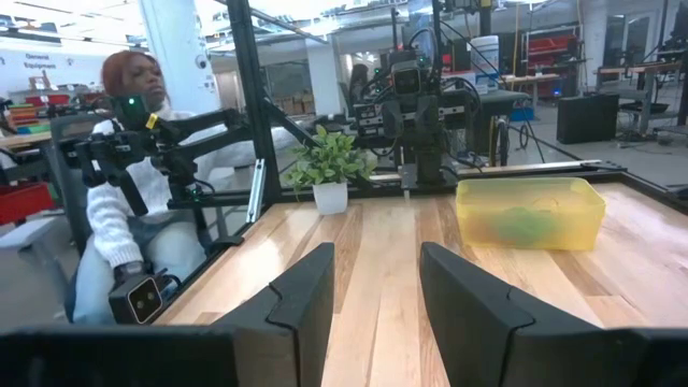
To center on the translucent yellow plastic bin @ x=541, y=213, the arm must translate right.
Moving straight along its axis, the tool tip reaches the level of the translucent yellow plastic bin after 0.33m.
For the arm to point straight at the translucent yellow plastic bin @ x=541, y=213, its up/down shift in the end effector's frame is 0.13m down.
